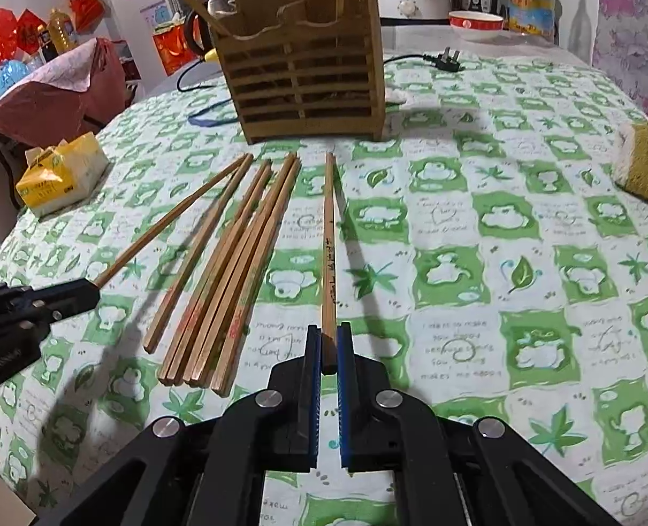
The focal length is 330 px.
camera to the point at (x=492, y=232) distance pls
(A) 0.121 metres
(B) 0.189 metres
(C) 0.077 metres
B
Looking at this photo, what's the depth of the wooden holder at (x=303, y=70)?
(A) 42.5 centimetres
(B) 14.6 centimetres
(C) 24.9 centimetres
C
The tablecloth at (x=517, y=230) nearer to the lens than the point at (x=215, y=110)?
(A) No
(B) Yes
B
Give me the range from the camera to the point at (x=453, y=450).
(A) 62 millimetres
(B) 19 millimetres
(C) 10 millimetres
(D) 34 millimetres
A
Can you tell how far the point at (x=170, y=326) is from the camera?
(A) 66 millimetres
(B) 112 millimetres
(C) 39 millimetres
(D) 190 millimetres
D
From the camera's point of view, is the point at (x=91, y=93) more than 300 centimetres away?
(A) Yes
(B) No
B
